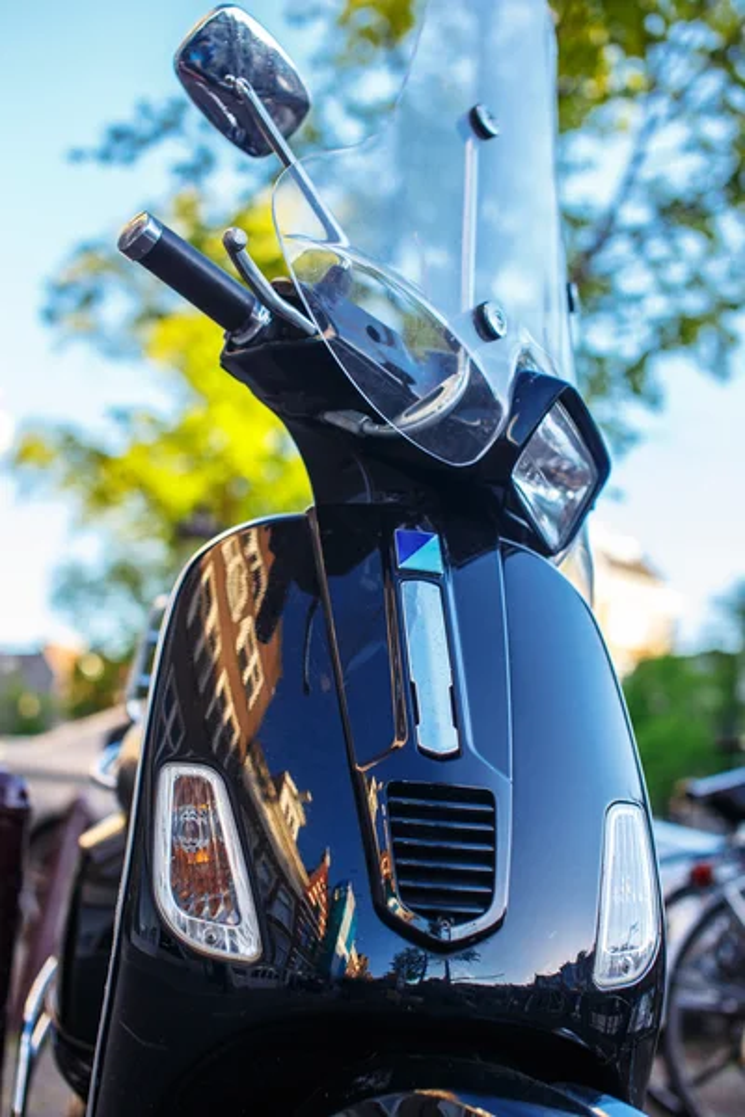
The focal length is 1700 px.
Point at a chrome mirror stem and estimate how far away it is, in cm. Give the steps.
Pixel: (285, 155)
Opposite edges: (231, 75), (343, 242)
Apparent span = √((343 − 231)² + (242 − 75)²) = 201 px
Real span ≈ 15.6 cm
Depth = focal length × real span / apparent span = 1700 × 15.6 / 201 = 131.9 cm
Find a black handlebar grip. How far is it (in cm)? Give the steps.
Pixel: (187, 272)
Opposite edges: (125, 226), (248, 319)
Apparent span = √((248 − 125)² + (319 − 226)²) = 154 px
Real span ≈ 11.6 cm
Depth = focal length × real span / apparent span = 1700 × 11.6 / 154 = 128.1 cm
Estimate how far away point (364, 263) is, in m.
1.329
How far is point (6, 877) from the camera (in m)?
1.742
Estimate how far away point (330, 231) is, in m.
1.326
